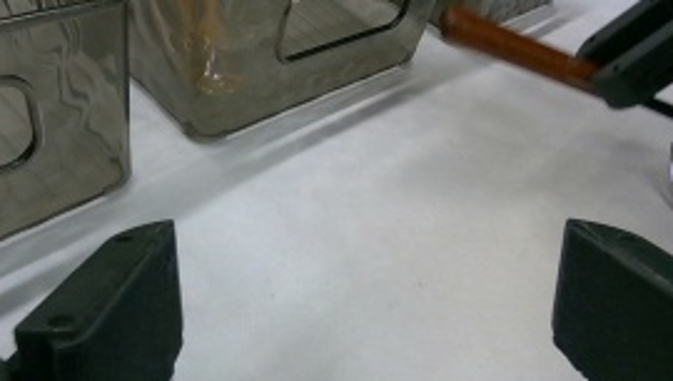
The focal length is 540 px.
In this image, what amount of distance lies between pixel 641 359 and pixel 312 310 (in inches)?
4.68

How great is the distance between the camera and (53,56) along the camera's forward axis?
0.14m

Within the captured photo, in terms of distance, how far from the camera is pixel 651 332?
77 mm

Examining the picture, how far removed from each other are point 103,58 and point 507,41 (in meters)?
0.16

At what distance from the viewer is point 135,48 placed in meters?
0.23

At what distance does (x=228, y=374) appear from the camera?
161 millimetres

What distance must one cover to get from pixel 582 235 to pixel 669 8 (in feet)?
0.66

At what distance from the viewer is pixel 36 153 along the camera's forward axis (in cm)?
15.8

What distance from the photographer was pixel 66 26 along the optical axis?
139 millimetres

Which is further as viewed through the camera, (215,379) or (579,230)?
(215,379)

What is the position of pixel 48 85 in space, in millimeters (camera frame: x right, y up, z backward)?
(-78, 28, -146)

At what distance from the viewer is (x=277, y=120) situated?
0.818 feet

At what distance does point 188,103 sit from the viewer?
217mm

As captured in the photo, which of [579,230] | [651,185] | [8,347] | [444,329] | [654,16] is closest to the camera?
[579,230]

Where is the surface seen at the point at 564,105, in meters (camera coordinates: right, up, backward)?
(0.135, 0.050, -0.326)

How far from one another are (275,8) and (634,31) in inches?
6.20

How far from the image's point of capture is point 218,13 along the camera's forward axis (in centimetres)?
18.5

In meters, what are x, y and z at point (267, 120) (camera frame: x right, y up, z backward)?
(-0.031, 0.031, -0.247)

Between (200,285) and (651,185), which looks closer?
(200,285)

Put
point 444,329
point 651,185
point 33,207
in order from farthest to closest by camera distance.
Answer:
1. point 651,185
2. point 444,329
3. point 33,207

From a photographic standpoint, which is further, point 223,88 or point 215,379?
point 223,88

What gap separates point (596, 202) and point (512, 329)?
0.10 metres

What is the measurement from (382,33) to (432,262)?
0.393ft
